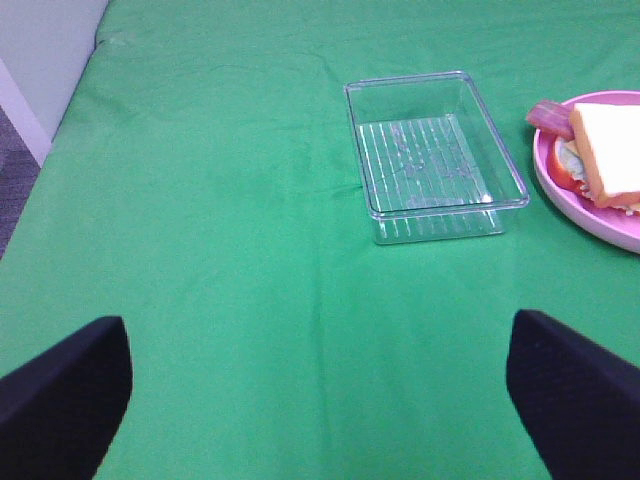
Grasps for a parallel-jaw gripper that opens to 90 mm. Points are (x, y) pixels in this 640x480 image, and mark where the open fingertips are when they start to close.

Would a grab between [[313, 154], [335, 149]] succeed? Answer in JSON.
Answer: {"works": false, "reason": "misses"}

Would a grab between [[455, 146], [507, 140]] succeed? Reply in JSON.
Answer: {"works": true}

